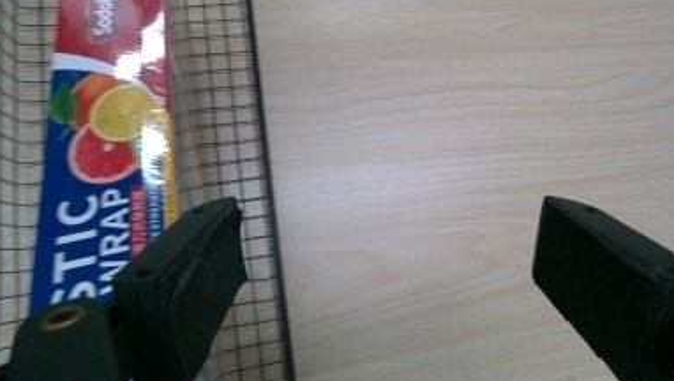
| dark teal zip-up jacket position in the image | Not in the image |
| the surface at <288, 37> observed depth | 11 inches |
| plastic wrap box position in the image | <101, 149> |
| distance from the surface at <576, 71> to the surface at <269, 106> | 10 inches |
